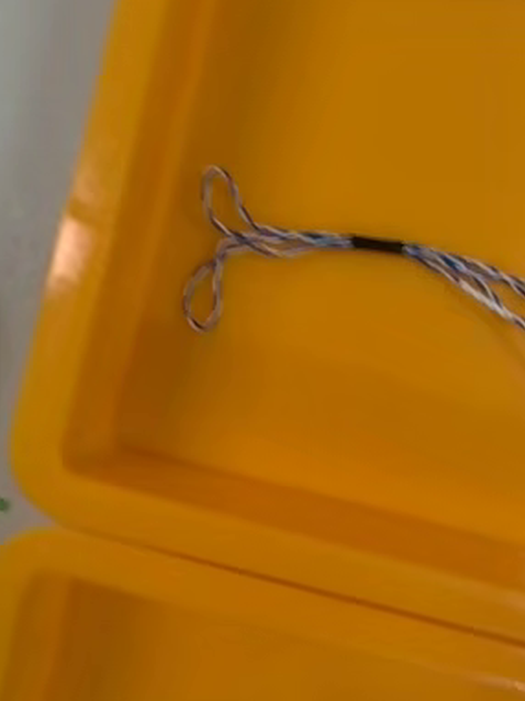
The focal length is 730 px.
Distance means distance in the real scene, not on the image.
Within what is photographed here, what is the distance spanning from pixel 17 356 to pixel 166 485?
0.090 m

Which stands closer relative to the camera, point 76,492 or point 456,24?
point 76,492

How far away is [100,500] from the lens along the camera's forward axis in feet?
0.692

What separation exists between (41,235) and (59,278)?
76mm

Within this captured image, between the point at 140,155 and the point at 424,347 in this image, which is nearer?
the point at 140,155

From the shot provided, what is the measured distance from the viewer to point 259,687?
0.272 meters

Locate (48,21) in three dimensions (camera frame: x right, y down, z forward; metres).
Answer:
(-0.082, -0.126, 0.284)

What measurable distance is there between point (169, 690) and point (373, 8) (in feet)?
0.890

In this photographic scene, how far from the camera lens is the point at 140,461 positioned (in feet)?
0.846

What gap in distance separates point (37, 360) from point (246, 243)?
0.098m

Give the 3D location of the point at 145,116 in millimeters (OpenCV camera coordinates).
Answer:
(-35, -70, 222)

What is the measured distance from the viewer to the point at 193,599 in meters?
0.210

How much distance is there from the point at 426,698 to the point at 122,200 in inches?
8.47

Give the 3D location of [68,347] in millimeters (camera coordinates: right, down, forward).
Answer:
(-58, -1, 213)

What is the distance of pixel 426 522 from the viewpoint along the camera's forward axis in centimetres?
27.7

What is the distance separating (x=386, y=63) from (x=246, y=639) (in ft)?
0.736

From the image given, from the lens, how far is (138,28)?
0.218 metres

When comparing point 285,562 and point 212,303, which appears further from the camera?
point 212,303

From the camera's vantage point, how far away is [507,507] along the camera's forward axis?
10.99 inches

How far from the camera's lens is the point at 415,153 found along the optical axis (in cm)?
28.4

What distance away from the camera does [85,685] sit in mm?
269
